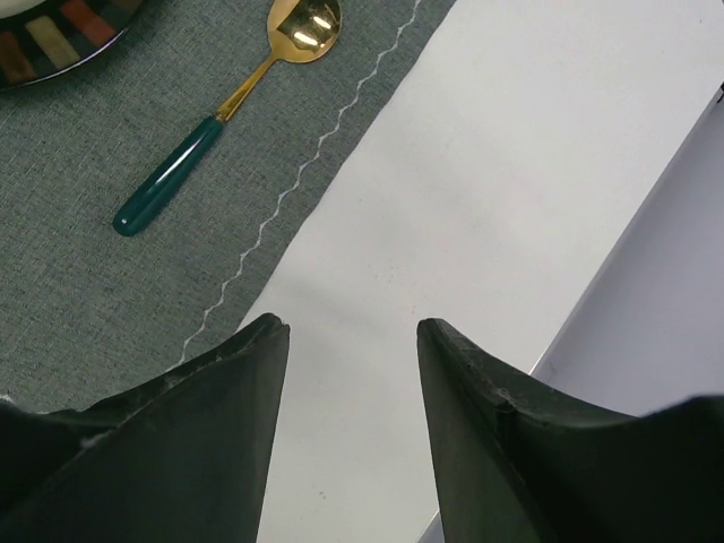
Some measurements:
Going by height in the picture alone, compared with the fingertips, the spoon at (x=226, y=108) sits higher.
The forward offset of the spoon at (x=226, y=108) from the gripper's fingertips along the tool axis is 15.7 cm.
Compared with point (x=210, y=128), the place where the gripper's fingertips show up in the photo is lower.
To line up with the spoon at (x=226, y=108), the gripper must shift left.
